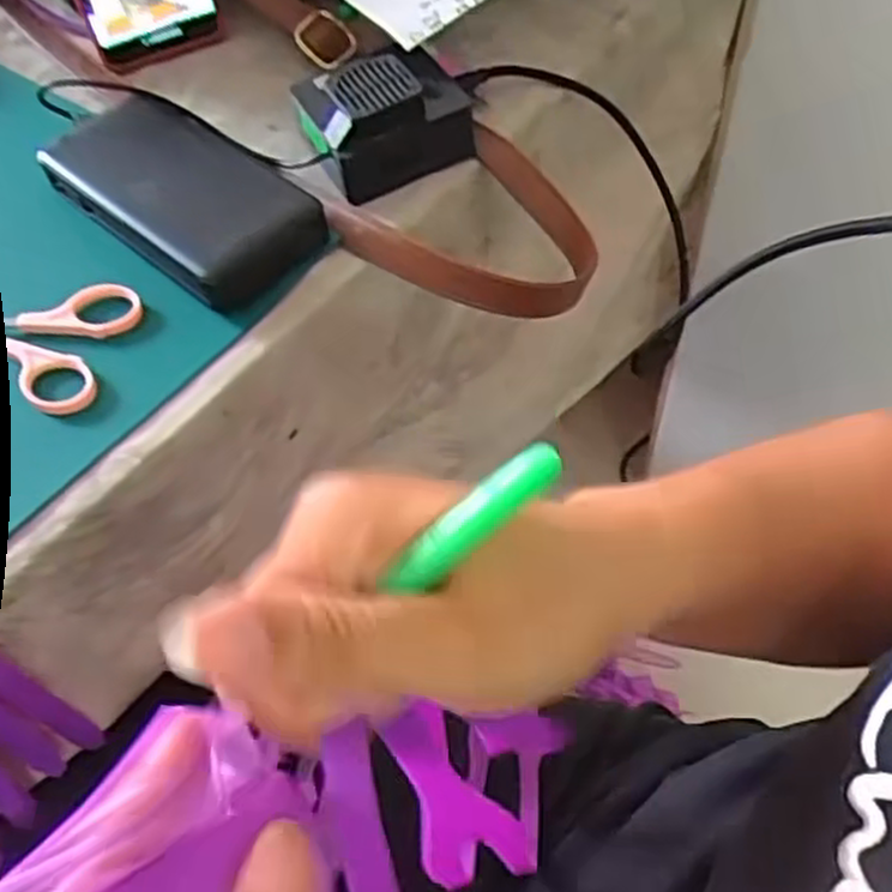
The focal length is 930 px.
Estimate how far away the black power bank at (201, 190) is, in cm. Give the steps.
Opposite edges: (86, 118), (290, 272)
Actual size: about 12.7 cm
Size in the image = sqrt((290 - 86)^2 + (272 - 118)^2) = 256 px
Depth = focal length * actual size / size in the image = 930 * 12.7 / 256 = 46.1 cm
